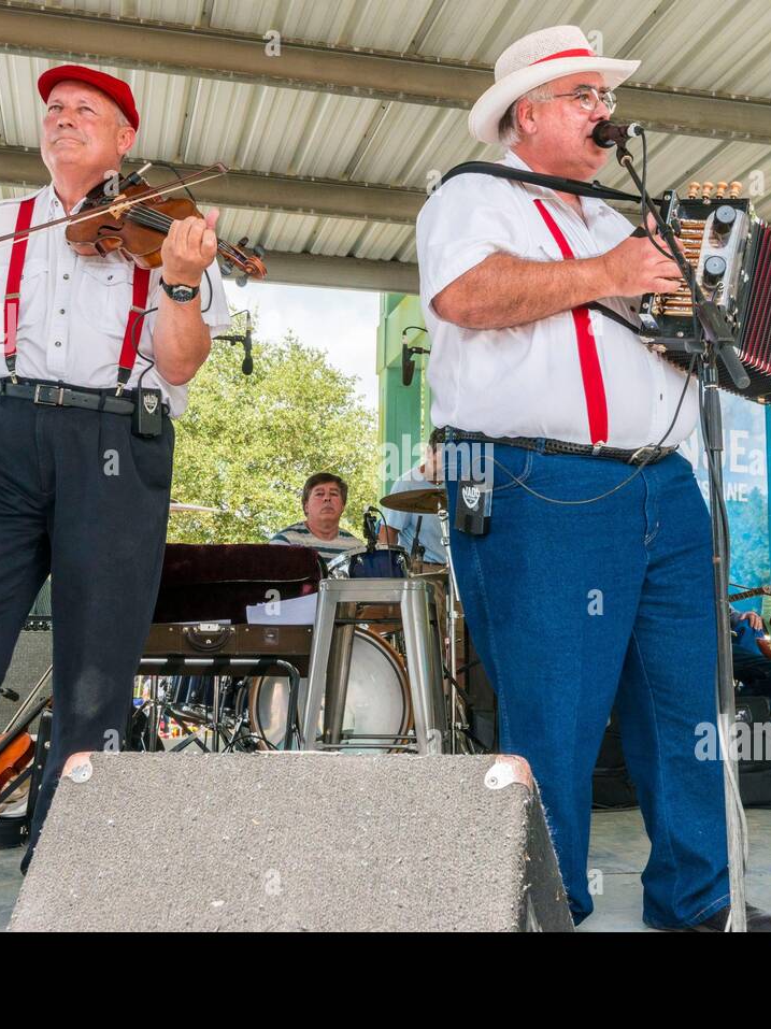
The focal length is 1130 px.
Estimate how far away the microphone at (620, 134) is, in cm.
230.1
